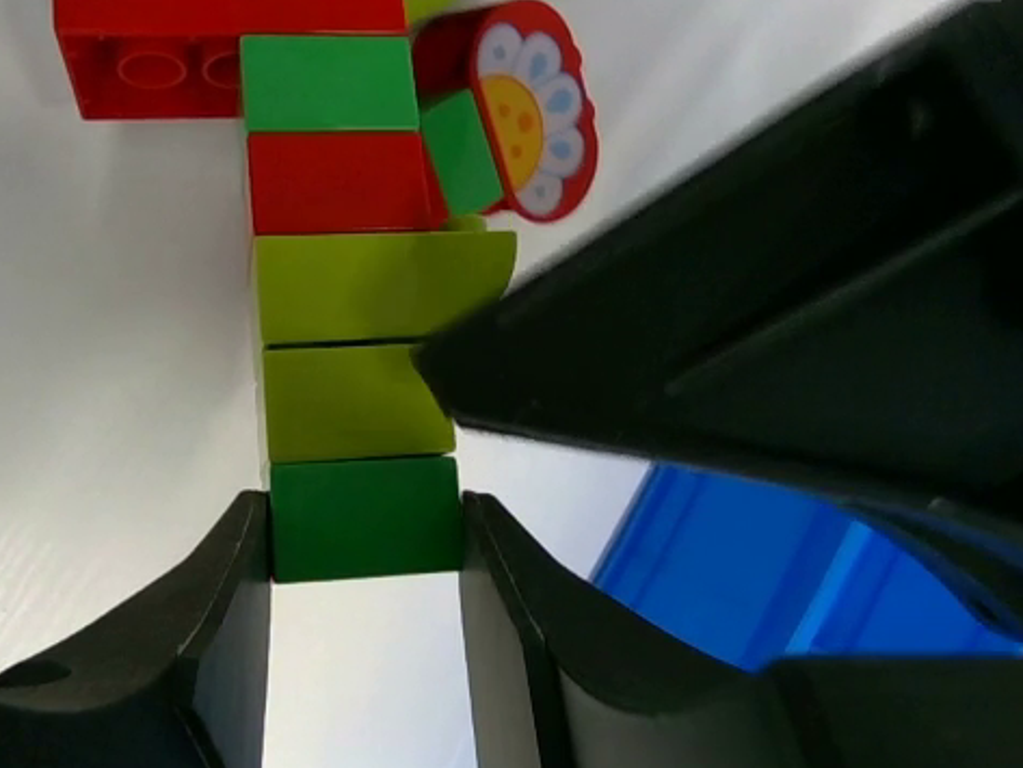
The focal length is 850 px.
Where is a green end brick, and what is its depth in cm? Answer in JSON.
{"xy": [453, 128], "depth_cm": 22.6}
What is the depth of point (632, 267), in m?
0.12
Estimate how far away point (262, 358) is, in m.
0.14
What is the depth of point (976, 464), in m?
0.11
